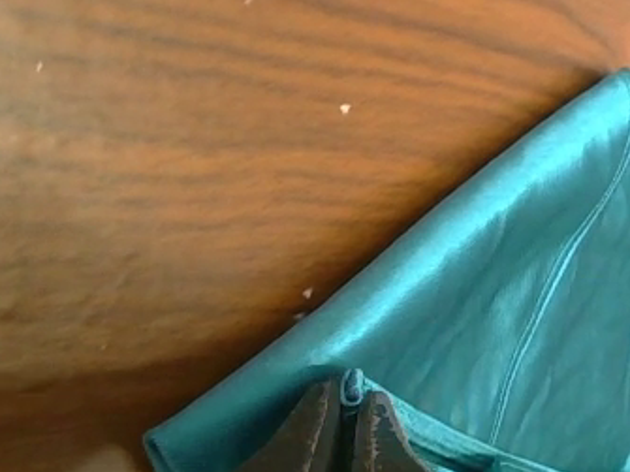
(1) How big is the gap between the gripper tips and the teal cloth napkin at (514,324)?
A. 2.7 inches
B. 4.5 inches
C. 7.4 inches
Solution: B
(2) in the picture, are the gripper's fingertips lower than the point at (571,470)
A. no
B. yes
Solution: A
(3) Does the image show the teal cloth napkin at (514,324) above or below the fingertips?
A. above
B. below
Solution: A
